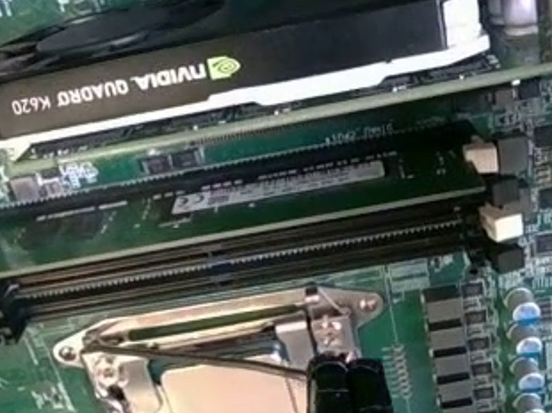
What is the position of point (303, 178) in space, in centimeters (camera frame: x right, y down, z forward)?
(0.7, -0.7, 17.7)

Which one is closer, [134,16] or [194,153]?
[134,16]

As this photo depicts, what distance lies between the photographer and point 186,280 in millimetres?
205

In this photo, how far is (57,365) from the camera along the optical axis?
0.227 metres

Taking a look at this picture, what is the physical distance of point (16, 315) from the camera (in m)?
0.209

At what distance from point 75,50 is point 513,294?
147 mm

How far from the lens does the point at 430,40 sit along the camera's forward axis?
0.104m

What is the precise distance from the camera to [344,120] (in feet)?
0.607

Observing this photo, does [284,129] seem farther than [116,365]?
No

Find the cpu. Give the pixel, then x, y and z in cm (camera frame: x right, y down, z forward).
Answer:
(200,408), at (-2.4, 6.3, 22.3)

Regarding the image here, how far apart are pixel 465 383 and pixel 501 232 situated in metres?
0.062

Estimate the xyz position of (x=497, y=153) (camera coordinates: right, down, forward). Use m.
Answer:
(0.058, -0.014, 0.181)

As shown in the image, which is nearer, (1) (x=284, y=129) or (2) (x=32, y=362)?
(1) (x=284, y=129)

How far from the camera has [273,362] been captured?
215 millimetres

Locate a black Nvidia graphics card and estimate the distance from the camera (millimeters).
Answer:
(223,56), 106 millimeters

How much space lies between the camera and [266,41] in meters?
0.105

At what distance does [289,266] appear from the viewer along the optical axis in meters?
0.201

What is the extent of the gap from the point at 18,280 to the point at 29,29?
0.073 meters

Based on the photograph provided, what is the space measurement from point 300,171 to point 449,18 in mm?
85
